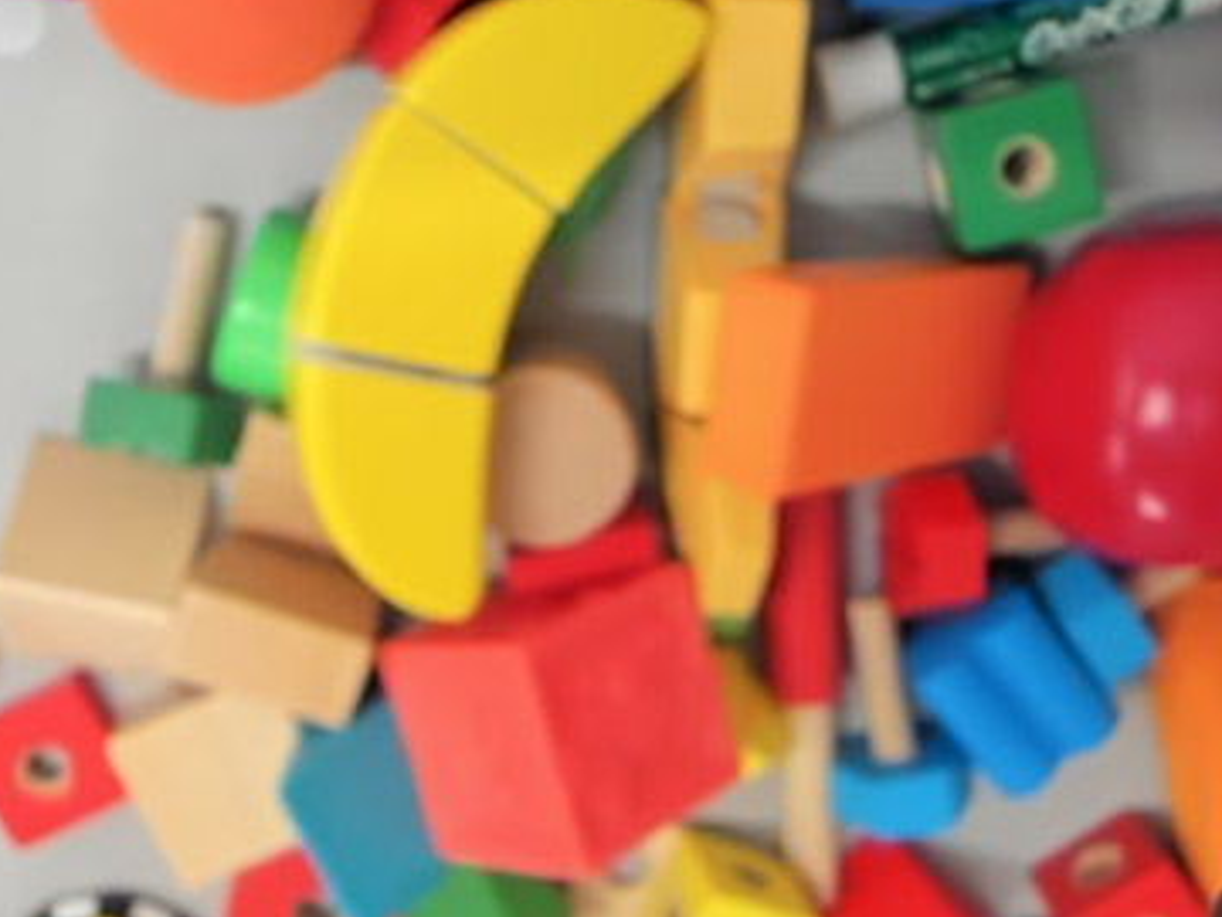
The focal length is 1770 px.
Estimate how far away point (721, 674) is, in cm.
40.5
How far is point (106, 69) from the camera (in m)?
0.403
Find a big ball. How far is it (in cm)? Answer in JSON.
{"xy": [1193, 392], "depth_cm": 36.3}
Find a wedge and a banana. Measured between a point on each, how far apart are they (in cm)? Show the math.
Wedge: pixel (857, 371), depth ~ 36.8 cm
Banana: pixel (439, 270), depth ~ 35.0 cm
Difference in the image plane ~ 8.7 cm
Depth difference = 36.8 - 35.0 = 1.8 cm
Total distance = sqrt(difference in the image plane**2 + depth difference**2) = sqrt(8.7**2 + 1.8**2) = 8.9 cm
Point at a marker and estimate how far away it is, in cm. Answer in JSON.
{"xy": [1084, 15], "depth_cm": 39.1}
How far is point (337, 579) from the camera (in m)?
0.412
